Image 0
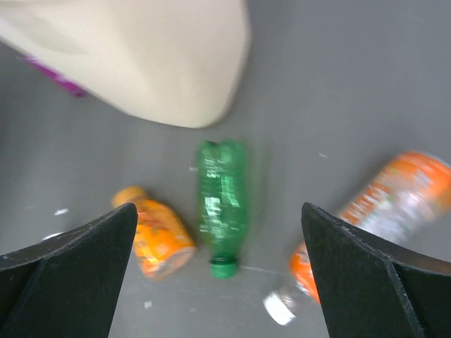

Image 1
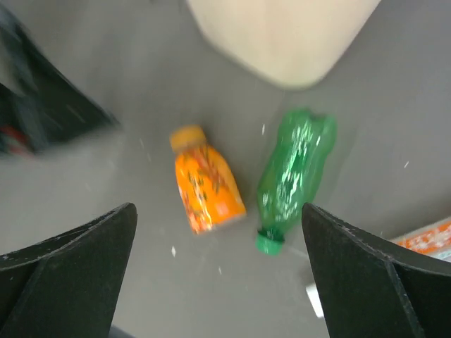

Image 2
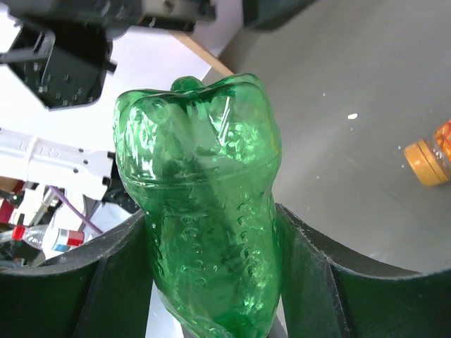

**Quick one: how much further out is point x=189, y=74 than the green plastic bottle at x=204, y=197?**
around 61.2 cm

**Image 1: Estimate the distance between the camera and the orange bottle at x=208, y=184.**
around 27.9 cm

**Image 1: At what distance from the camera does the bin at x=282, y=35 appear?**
around 21.8 cm

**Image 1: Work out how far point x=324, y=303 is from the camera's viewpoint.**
around 11.7 cm

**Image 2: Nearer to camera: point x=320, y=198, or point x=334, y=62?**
point x=320, y=198

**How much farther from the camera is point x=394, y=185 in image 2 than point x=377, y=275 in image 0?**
19.9 cm

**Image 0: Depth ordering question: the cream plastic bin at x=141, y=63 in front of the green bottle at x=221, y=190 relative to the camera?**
yep

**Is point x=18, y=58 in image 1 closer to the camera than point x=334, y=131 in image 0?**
yep

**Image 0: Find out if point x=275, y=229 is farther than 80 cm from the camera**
nope

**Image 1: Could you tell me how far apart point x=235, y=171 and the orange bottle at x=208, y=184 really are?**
around 6.7 cm

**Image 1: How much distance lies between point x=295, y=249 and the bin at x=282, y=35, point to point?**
around 22.9 cm

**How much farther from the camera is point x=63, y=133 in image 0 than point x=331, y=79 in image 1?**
11.7 cm

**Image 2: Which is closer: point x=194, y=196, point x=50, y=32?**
point x=194, y=196

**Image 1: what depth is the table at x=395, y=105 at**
around 32.0 cm

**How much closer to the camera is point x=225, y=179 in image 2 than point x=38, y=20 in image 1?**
29.3 cm

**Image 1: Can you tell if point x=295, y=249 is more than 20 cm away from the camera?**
yep

